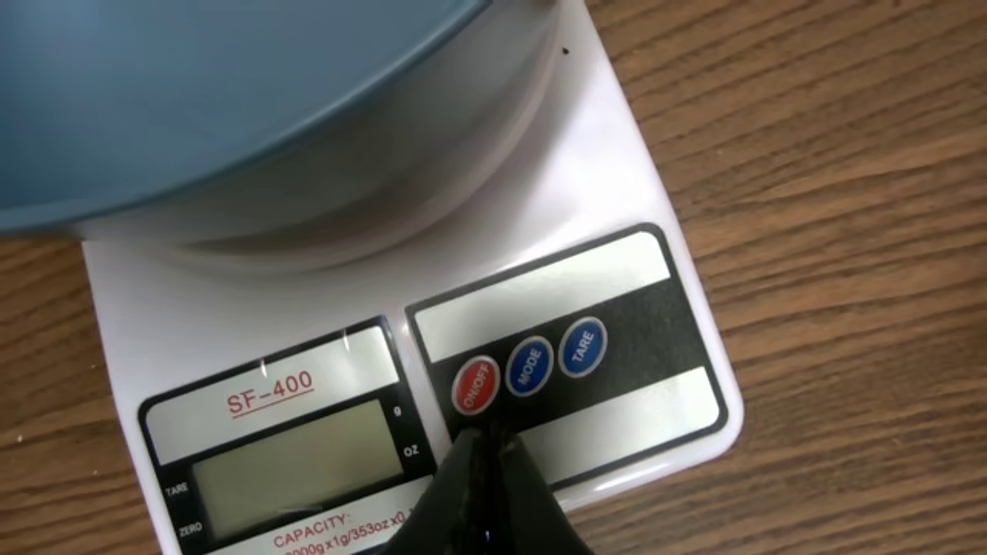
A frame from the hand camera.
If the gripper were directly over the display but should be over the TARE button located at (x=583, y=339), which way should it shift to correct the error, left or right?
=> right
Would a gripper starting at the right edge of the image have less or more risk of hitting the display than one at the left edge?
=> less
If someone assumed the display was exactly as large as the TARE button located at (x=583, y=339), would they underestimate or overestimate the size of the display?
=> underestimate
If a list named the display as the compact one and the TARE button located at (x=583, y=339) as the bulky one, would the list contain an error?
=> yes
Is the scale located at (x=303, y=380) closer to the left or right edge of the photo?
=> left
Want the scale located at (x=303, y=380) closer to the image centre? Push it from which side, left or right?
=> left
